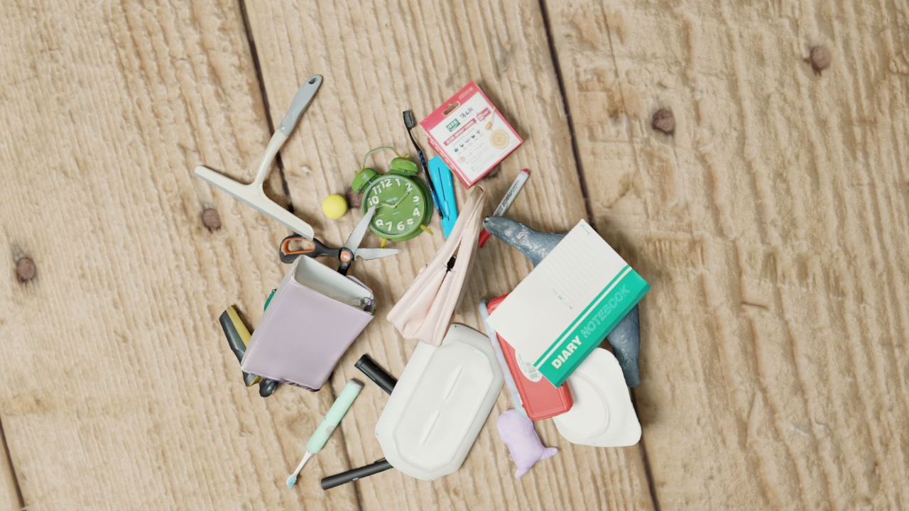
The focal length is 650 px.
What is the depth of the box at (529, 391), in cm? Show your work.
Edge pixels: (486, 300), (553, 416)
Actual size parallel to the image plane ≈ 21.3 cm
Size in pixels = √((553 − 486)² + (416 − 300)²) = 134 px
Depth = focal length × actual size ÷ size in pixels = 650 × 21.3 ÷ 134 = 103.3 cm
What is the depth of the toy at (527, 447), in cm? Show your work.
Edge pixels: (503, 412), (536, 462)
Actual size parallel to the image plane ≈ 10.0 cm
Size in pixels = √((536 − 503)² + (462 − 412)²) = 60 px
Depth = focal length × actual size ÷ size in pixels = 650 × 10.0 ÷ 60 = 108.3 cm
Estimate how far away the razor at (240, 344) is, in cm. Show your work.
Edge pixels: (222, 312), (269, 396)
Actual size parallel to the image plane ≈ 16.2 cm
Size in pixels = √((269 − 222)² + (396 − 312)²) = 96 px
Depth = focal length × actual size ÷ size in pixels = 650 × 16.2 ÷ 96 = 109.7 cm
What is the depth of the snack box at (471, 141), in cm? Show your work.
Edge pixels: (443, 102), (496, 166)
Actual size parallel to the image plane ≈ 13.1 cm
Size in pixels = √((496 − 443)² + (166 − 102)²) = 83 px
Depth = focal length × actual size ÷ size in pixels = 650 × 13.1 ÷ 83 = 102.6 cm
